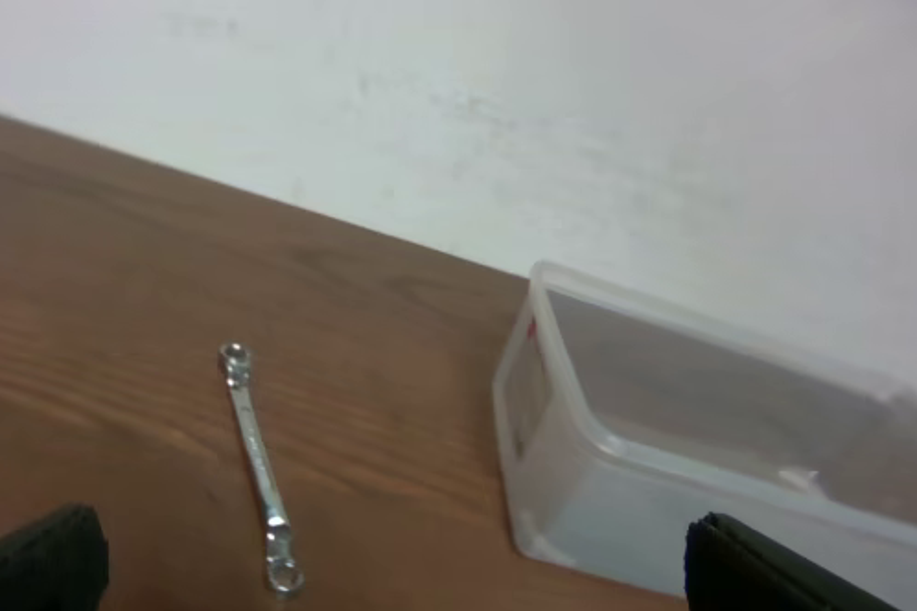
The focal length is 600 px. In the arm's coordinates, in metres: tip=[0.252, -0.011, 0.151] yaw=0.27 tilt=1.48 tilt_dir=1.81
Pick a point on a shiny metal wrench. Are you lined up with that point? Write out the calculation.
Shiny metal wrench: pixel (286, 576)
Where the gripper would land if lowered straight down: below the picture
Gap right in the picture ≈ 0.003 m
Gap up in the picture ≈ 0.105 m
Picture right, in the arm's axes = (cos(yaw), sin(yaw)) = (cos(0.27), sin(0.27)) = (0.964, 0.267)
Picture up, in the arm's axes = (-sin(yaw), cos(yaw)) = (-0.267, 0.964)
Move = gap right × picture right + gap up × picture up = 0.003 × (0.964, 0.267) + 0.105 × (-0.267, 0.964) = (-0.025, 0.102) m
Target = tip + move = (0.252, -0.011) + (-0.025, 0.102) = (0.227, 0.091) m
Length of the move = √((-0.025)² + 0.102²) = 0.105 m
Lined up (within 0.02 m)? 0.105 ≥ 0.02, so no
